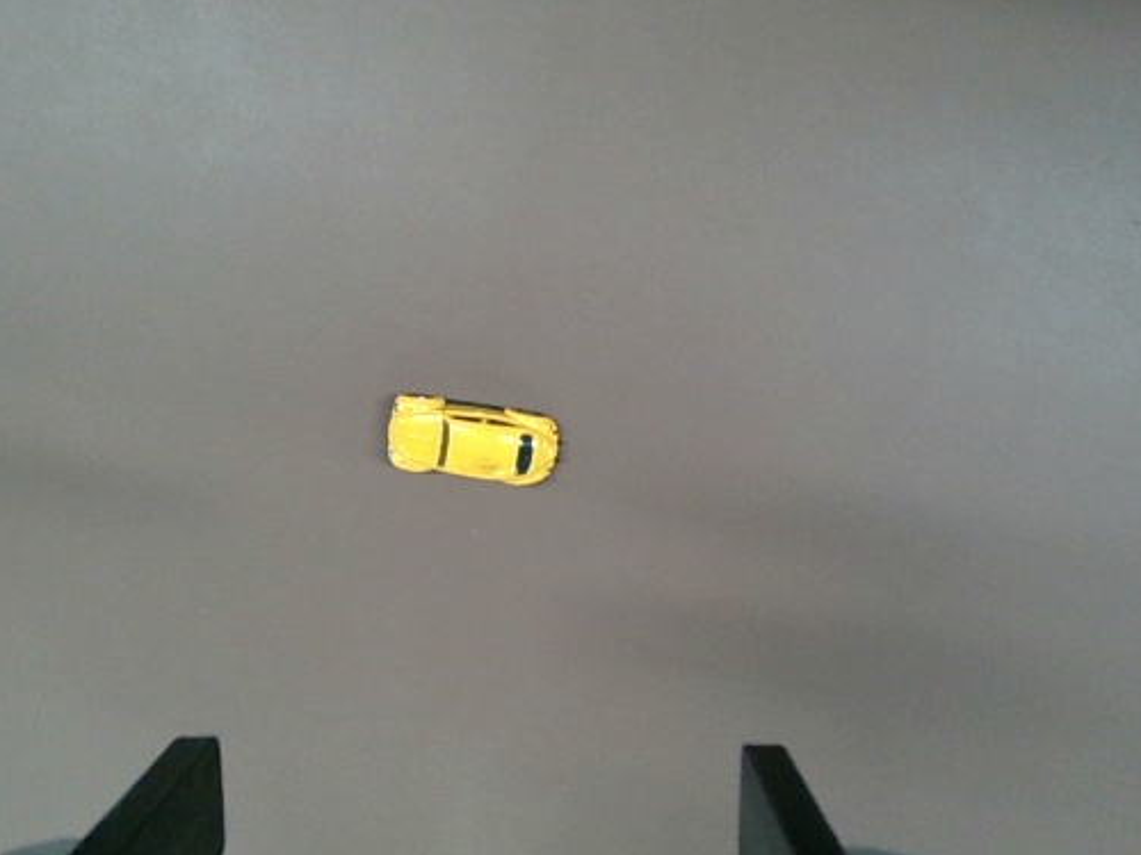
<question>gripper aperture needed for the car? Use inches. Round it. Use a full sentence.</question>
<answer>The span of the car from edge to edge is 2 in.</answer>
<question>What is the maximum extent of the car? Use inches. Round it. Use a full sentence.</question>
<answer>The overall length of the car works out to 4 in.</answer>
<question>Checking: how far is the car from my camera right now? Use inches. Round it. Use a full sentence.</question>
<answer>The distance between the camera and the car comes out to 21 in.</answer>
